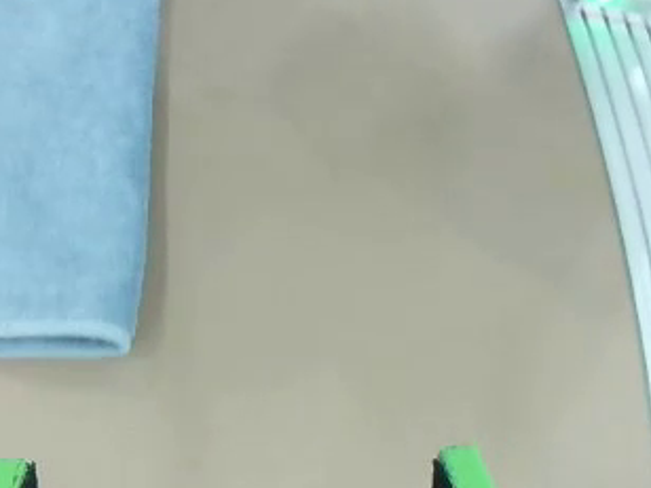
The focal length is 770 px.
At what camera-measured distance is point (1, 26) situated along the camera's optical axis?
0.436 meters

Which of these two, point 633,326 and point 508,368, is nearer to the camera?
point 508,368

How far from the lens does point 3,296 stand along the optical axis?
14.42 inches

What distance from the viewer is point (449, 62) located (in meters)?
0.505

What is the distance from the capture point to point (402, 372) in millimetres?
403

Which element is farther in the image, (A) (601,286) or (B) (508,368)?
(A) (601,286)

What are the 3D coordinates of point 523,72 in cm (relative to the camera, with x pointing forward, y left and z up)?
(51.8, -14.0, 11.9)

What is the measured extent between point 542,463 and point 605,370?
2.88 inches

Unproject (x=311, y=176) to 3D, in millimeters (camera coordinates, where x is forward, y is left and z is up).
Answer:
(441, 8, 39)

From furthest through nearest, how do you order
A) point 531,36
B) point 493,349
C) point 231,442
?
point 531,36 > point 493,349 > point 231,442

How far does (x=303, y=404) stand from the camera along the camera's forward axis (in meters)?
0.383

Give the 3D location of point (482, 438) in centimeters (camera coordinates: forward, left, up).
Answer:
(39.8, -8.6, -10.3)

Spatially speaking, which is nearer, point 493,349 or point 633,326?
point 493,349

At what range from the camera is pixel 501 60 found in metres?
0.518

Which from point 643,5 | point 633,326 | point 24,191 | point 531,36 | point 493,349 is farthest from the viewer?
point 643,5

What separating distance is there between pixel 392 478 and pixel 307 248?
13.2cm

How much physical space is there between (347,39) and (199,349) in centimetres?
23.2

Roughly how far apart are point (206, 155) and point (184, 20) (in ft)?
0.337

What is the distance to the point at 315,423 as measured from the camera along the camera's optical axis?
14.97 inches

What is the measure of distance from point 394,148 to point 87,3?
0.703ft

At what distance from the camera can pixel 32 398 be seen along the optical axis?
0.351 meters

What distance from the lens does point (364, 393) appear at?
393mm

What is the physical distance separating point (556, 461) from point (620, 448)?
45 millimetres
